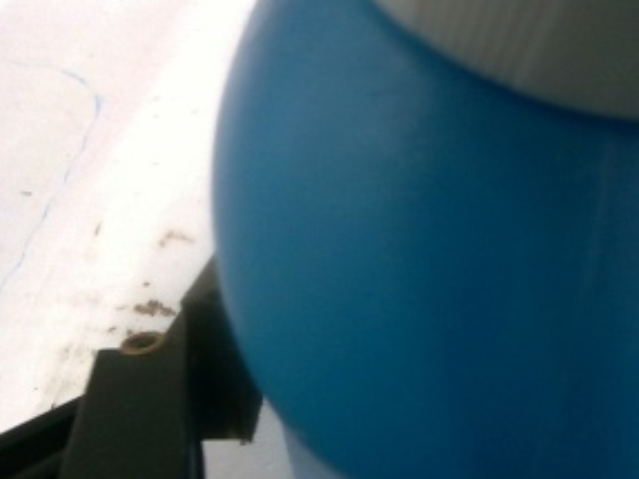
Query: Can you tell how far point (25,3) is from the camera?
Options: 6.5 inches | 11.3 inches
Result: 11.3 inches
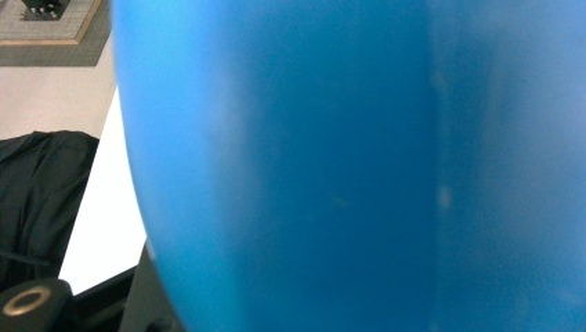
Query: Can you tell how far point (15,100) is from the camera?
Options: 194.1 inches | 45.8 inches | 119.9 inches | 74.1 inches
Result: 45.8 inches
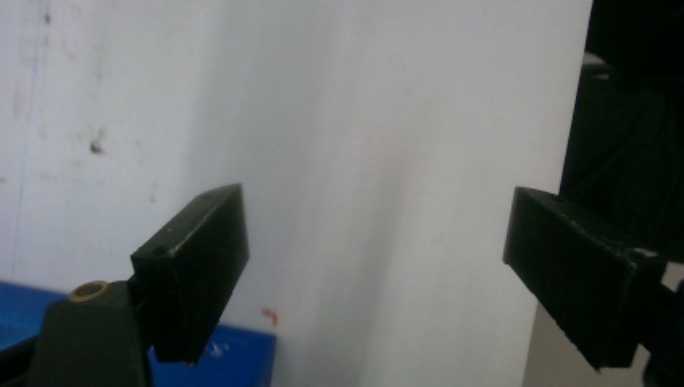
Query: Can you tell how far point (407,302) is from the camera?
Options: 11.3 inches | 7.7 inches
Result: 7.7 inches
